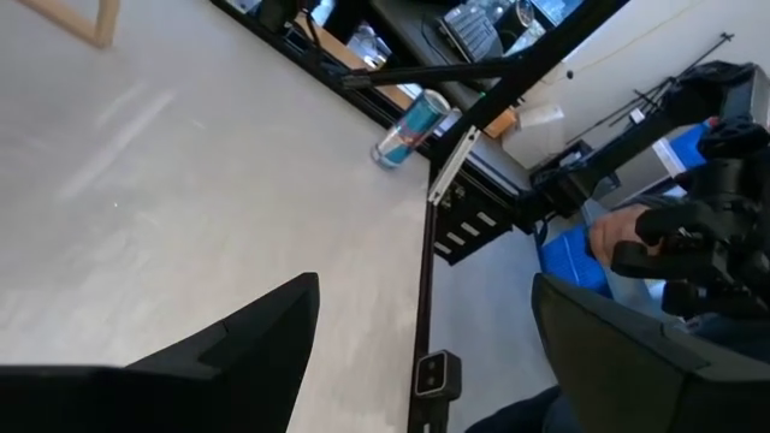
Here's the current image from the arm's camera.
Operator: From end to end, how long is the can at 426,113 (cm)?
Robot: Approx. 13.8 centimeters.
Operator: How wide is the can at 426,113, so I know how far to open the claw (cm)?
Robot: Approx. 4.7 centimeters.
